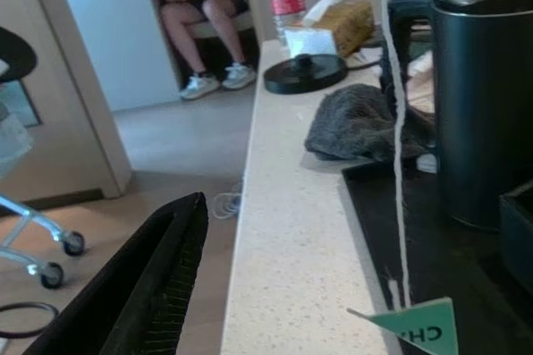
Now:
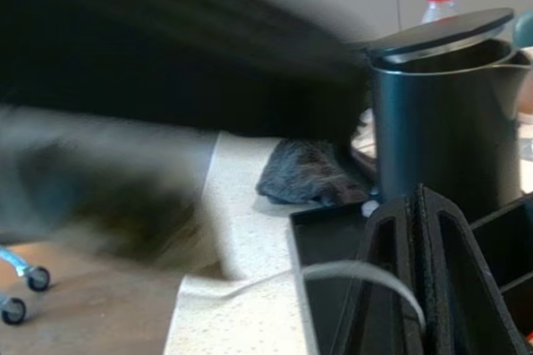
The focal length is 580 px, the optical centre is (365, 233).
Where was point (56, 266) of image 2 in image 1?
[90, 231]
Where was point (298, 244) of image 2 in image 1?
[353, 200]
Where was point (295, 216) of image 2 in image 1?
[347, 172]
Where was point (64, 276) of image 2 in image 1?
[98, 241]
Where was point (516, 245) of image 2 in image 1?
out of view
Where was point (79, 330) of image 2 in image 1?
hidden
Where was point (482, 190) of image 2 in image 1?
out of view
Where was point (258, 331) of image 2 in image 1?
[320, 287]
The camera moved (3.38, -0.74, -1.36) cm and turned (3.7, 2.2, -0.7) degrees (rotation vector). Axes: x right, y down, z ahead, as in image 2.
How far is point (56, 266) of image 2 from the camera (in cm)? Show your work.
Match in image 1: (90, 231)
Lens distortion: small
Without the rotation = (90, 231) rotated by (-3.7, -2.2, 0.7) degrees = (62, 265)
Disparity in x = 62 − 56 = 6 px, too small to triangulate
Estimated depth ≈ 233.9 cm
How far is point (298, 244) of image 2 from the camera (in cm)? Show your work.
Match in image 1: (353, 200)
Lens distortion: small
Without the rotation = (353, 200) rotated by (-3.7, -2.2, 0.7) degrees = (331, 237)
Disparity in x = 331 − 298 = 33 px
Pixels from centre = 331 − 365 = -34 px
Depth = (focal length × move right − pixels from centre × move ahead) ÷ disparity = (580 × 3.38 − (-34) × (-1.36)) ÷ 33 = (1960.4 − 46.24) ÷ 33 = 1914.16 ÷ 33 = 58.0 cm
